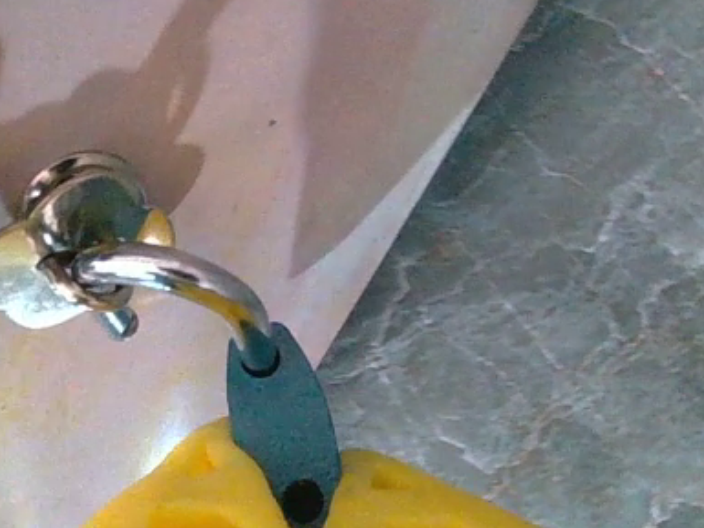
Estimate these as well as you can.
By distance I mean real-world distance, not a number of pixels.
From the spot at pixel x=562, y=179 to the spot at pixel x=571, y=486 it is 0.052 m.
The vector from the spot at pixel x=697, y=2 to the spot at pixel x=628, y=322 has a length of 0.048 m.
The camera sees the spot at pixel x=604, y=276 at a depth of 0.114 m.
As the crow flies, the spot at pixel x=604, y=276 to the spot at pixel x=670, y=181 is 0.018 m.
